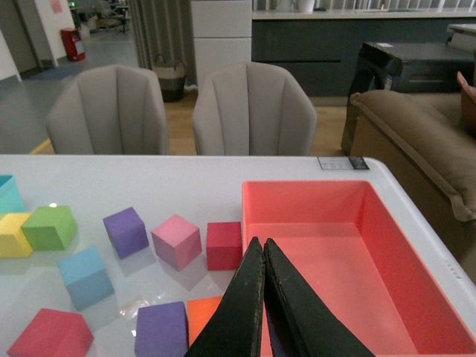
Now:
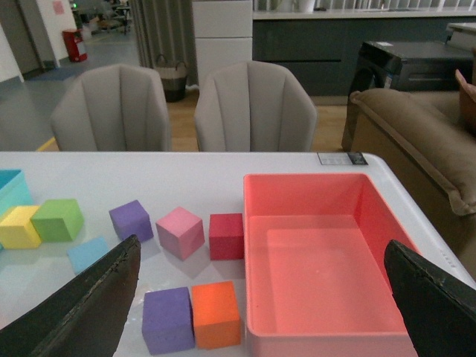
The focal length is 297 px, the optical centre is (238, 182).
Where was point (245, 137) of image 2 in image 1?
[244, 139]
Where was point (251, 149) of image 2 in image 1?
[250, 152]
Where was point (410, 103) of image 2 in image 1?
[411, 105]
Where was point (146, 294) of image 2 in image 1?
[139, 309]
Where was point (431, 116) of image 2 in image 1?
[433, 119]
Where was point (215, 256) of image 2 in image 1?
[212, 267]
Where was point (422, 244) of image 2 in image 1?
[425, 253]
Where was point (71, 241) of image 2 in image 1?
[63, 249]
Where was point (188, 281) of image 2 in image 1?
[184, 293]
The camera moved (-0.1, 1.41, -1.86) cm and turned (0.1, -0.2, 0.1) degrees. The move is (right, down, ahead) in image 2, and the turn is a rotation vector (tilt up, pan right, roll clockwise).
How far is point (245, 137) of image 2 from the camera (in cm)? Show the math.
Match in image 1: (244, 139)
Lens distortion: small
Without the rotation = (244, 139) rotated by (-0.1, 0.2, -0.1) degrees = (245, 140)
Shift in y = 140 − 137 = 3 px, too small to triangulate
Estimated depth ≈ 116.0 cm
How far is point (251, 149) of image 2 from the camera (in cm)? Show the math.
Match in image 1: (250, 152)
Lens distortion: small
Without the rotation = (250, 152) rotated by (-0.1, 0.2, -0.1) degrees = (251, 152)
Shift in y = 152 − 149 = 3 px, too small to triangulate
Estimated depth ≈ 119.3 cm
